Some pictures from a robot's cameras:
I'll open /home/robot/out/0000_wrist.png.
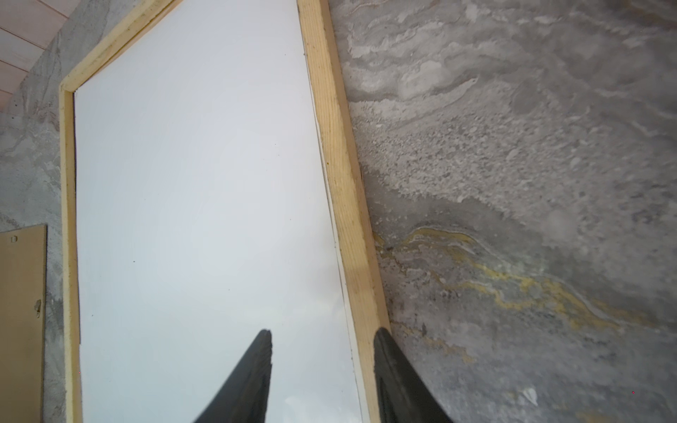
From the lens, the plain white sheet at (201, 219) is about 18cm away.
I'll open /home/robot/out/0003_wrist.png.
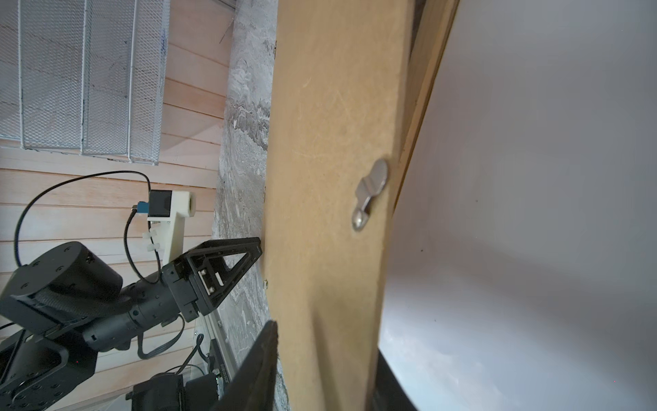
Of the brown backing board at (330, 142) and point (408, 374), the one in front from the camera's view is the brown backing board at (330, 142).
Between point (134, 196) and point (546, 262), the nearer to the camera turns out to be point (546, 262).
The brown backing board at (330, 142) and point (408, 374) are 15cm apart.
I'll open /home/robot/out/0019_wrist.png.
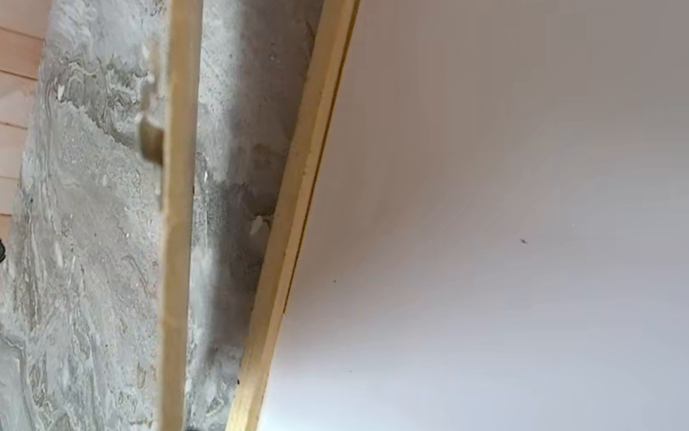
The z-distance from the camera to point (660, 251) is 21cm.
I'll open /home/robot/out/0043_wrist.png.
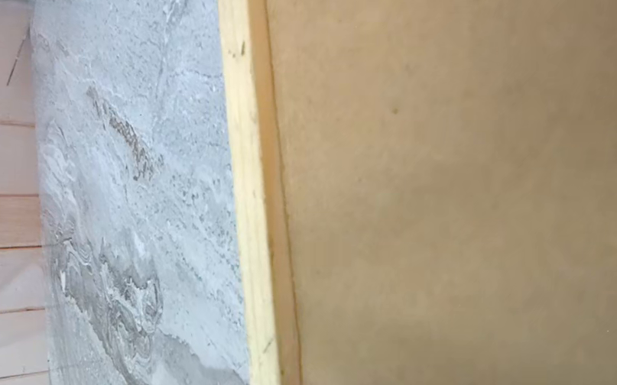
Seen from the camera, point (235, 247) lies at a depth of 17cm.
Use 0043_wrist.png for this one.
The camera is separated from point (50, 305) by 45cm.
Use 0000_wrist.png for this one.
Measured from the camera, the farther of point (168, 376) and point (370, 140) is point (168, 376).
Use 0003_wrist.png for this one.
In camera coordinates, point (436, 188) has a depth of 14cm.
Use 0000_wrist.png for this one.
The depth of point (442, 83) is 13cm.
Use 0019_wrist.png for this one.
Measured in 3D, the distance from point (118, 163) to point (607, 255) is 37cm.
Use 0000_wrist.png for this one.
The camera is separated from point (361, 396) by 13cm.
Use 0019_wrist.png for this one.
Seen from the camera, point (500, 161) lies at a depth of 25cm.
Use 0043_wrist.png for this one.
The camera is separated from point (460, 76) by 9cm.
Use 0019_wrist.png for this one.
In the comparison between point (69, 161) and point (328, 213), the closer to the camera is point (328, 213).
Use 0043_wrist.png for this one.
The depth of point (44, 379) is 54cm.
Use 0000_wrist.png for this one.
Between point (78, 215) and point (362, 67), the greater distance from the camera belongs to point (78, 215).
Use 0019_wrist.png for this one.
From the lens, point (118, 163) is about 47cm away.
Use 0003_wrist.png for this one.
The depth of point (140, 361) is 66cm.
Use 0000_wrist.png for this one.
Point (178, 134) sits 19cm from the camera.
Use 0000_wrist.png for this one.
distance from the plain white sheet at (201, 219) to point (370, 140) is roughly 13cm
